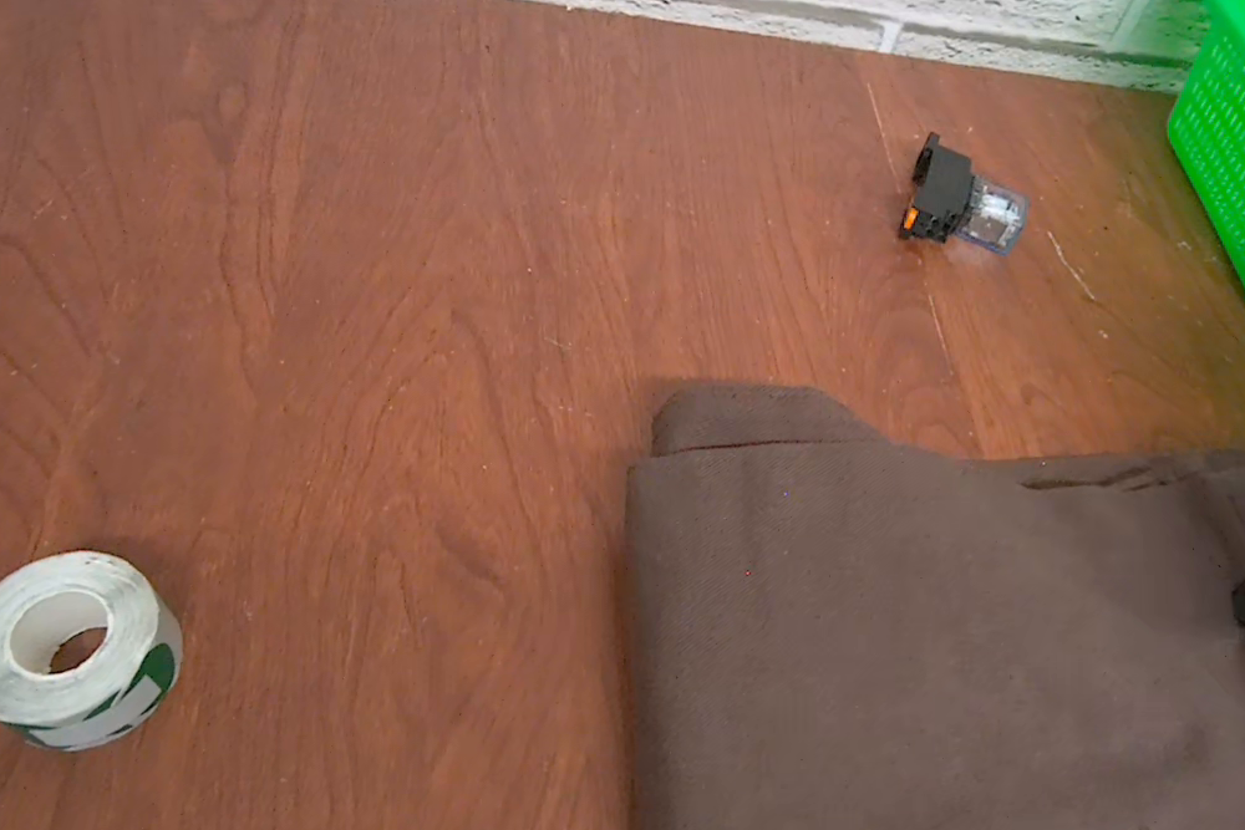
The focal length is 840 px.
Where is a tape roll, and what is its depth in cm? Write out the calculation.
Position in the image: (76, 592)
Opposite edges: (0, 582), (141, 723)
Size in the image = √((141 − 0)² + (723 − 582)²) = 199 px
Actual size ≈ 6.0 cm
Depth = focal length × actual size / size in the image = 840 × 6.0 / 199 = 25.3 cm
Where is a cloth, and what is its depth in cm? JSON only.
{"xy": [964, 717], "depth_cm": 31.4}
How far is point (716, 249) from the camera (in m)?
0.449
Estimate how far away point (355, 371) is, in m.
0.365
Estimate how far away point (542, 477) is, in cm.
35.6
